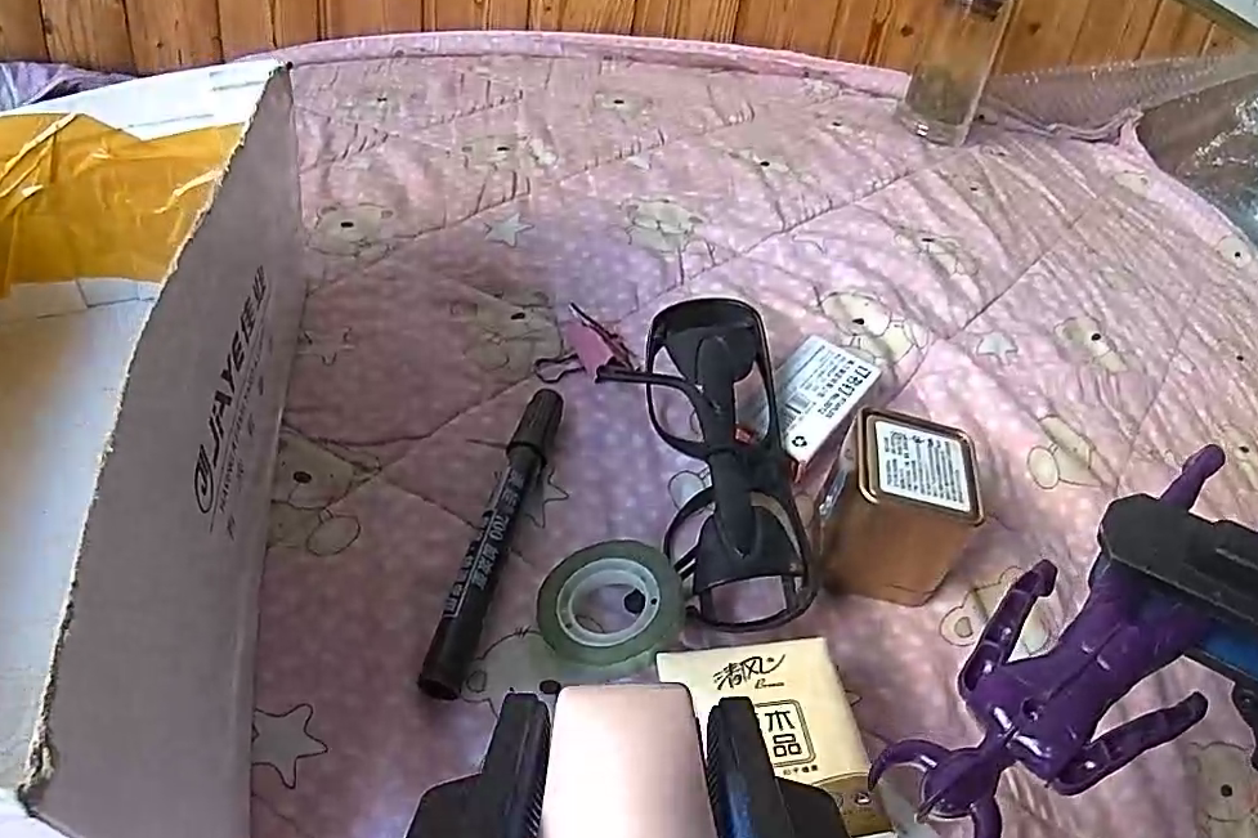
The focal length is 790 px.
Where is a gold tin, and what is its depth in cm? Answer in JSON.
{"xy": [901, 518], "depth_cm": 25.2}
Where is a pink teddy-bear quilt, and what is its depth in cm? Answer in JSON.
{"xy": [1075, 260], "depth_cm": 48.6}
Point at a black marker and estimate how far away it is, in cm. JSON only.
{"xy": [492, 530], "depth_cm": 26.7}
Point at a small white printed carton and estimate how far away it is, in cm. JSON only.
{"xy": [824, 389], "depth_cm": 32.6}
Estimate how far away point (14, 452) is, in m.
0.272
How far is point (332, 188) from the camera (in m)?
0.427
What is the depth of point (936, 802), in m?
0.141
